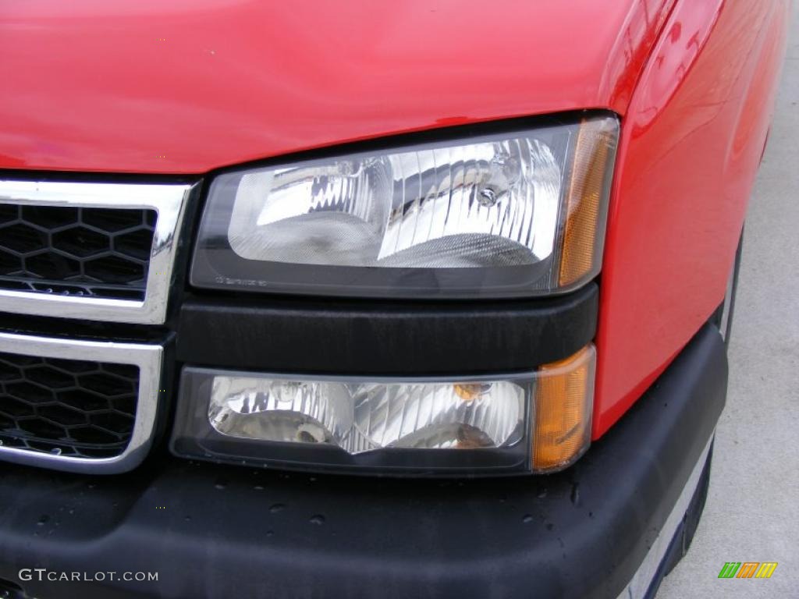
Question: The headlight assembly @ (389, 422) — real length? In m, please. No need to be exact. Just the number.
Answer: 0.4

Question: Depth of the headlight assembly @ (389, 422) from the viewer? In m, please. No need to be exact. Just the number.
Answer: 1.3

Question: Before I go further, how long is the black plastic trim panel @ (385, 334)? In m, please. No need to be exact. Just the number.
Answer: 0.4

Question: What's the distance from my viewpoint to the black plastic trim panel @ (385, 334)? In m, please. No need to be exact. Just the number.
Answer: 1.3

